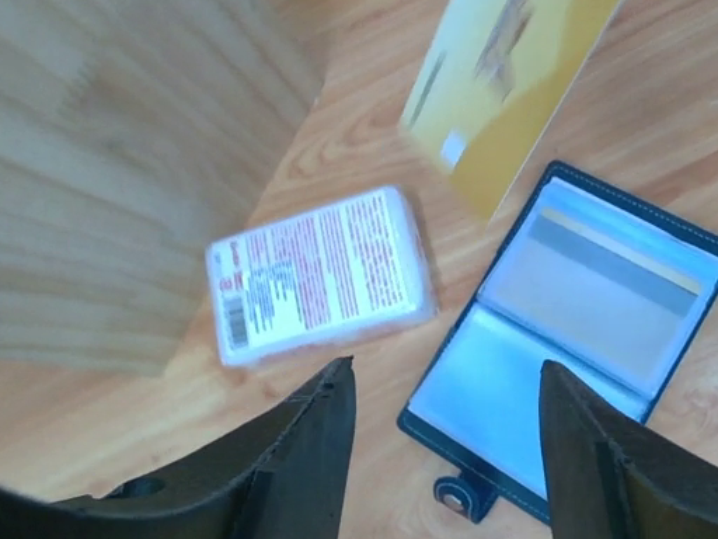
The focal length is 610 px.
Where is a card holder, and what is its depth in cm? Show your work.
Pixel: (607, 274)
Edges: (464, 515), (650, 204)
Size in the image = sqrt((650 - 464)^2 + (515 - 204)^2) = 362 px
Actual size: about 17.2 cm
Distance = focal length * actual size / size in the image = 610 * 17.2 / 362 = 29.0 cm
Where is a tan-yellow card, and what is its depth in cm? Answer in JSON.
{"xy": [533, 7], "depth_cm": 16.1}
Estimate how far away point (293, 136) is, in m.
0.356
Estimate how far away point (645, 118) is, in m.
0.314
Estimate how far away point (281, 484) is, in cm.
8.0
